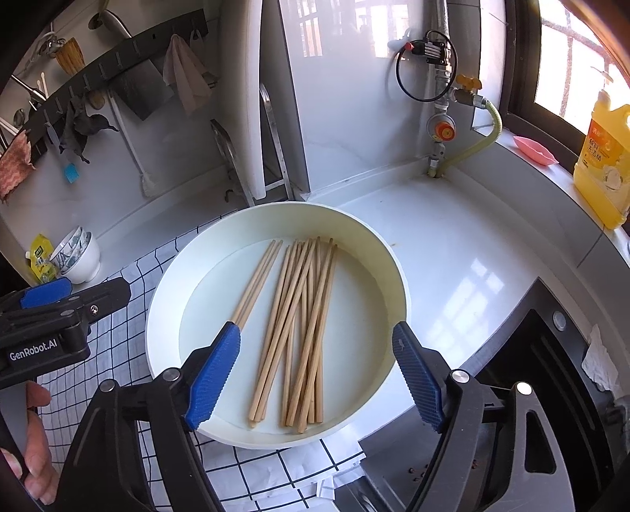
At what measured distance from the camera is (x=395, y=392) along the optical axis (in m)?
0.231

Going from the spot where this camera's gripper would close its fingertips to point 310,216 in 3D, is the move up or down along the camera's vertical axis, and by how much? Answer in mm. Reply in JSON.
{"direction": "up", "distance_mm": 106}

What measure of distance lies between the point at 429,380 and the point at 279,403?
19.2cm

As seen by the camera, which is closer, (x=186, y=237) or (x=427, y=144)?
(x=186, y=237)

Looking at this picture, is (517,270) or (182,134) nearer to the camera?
(517,270)

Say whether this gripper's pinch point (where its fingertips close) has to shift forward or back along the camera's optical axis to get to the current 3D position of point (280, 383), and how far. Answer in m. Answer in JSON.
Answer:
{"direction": "forward", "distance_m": 0.100}

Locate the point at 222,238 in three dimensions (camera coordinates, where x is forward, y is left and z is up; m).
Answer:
(0.326, 0.134, 0.043)

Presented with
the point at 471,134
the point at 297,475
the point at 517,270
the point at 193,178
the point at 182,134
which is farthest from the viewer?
the point at 193,178

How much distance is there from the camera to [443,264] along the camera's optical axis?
1.072 ft

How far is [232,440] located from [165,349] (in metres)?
0.145

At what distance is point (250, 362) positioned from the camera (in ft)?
0.811

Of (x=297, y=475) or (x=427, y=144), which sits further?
(x=427, y=144)

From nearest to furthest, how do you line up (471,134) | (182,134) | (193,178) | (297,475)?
(297,475) → (471,134) → (182,134) → (193,178)

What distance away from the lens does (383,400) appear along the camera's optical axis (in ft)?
0.746

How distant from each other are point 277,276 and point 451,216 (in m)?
0.328

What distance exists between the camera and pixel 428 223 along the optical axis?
0.381 metres

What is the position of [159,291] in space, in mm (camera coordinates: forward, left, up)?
(253, 194, -29)

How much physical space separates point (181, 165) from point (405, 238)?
507mm

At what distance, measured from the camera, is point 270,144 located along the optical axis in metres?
0.349

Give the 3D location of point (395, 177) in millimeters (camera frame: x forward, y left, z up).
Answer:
(445, -160, 183)

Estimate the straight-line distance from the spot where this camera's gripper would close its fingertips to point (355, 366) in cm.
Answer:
13.0

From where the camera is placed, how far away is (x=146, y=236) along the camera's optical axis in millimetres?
462

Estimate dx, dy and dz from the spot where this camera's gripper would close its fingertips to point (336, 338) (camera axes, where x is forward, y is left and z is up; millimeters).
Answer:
(128, -21, -40)

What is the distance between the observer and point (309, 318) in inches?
10.54

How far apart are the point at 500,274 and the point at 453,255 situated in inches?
3.55

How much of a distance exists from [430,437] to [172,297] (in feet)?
1.158

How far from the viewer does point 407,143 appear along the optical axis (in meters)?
0.412
